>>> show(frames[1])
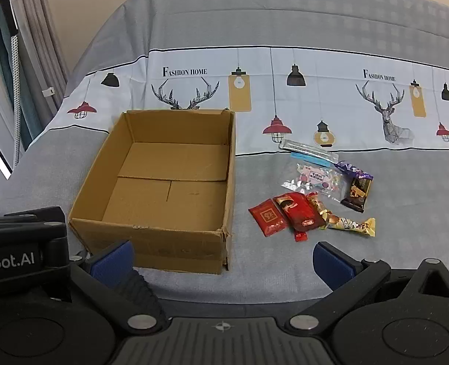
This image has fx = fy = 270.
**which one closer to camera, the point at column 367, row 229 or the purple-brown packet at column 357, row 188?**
point at column 367, row 229

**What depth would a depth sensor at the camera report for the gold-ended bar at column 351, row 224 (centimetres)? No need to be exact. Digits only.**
52

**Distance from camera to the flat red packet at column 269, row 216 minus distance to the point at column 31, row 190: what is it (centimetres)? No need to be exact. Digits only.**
13

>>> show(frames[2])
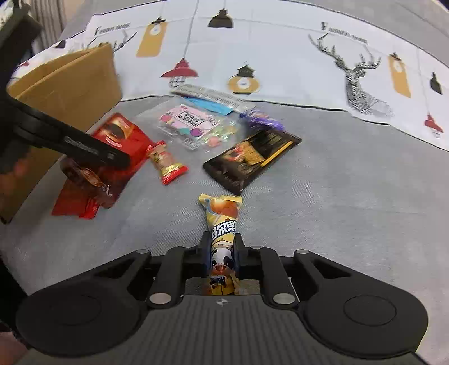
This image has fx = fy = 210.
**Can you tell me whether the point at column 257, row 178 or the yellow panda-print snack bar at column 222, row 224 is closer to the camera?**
yellow panda-print snack bar at column 222, row 224

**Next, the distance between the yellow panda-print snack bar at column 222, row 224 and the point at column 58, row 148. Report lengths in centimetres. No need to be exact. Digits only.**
14

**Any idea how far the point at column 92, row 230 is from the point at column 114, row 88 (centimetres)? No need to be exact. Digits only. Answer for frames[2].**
31

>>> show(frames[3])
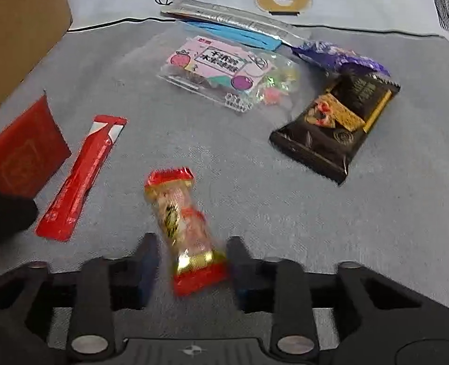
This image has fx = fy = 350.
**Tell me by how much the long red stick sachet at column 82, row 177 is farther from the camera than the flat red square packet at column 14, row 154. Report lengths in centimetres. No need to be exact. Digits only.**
3

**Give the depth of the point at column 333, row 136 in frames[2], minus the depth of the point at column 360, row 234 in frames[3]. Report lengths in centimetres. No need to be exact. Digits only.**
9

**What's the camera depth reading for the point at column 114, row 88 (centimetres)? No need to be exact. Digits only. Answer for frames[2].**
35

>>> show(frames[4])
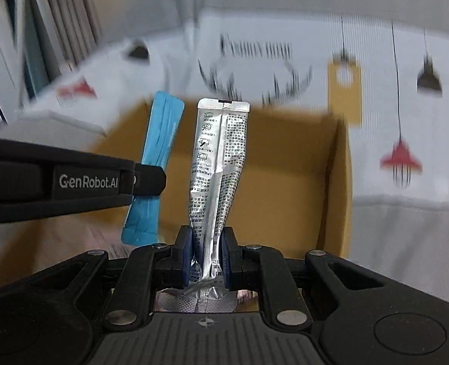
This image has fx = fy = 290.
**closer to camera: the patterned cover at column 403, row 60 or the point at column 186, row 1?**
patterned cover at column 403, row 60

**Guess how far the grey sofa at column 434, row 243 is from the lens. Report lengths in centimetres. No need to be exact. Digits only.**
31

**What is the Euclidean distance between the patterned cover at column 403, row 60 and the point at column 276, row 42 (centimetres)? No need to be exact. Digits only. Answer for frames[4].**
23

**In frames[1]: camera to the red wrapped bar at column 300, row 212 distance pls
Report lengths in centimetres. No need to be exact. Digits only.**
56

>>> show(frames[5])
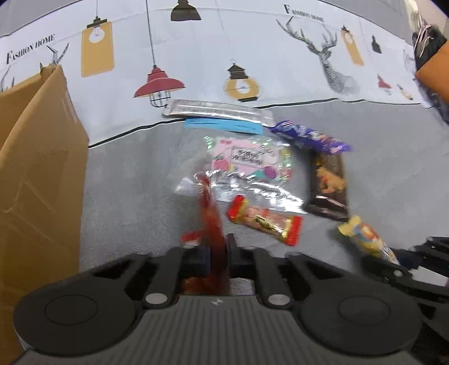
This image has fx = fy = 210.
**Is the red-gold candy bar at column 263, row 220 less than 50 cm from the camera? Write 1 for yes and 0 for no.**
1

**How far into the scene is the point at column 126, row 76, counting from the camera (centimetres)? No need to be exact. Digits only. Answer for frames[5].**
28

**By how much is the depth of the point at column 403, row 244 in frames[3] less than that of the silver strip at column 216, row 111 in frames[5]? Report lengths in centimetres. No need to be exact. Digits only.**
11

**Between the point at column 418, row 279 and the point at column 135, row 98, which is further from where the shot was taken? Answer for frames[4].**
point at column 135, row 98

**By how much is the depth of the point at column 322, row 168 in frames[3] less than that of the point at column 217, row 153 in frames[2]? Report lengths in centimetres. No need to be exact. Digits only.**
4

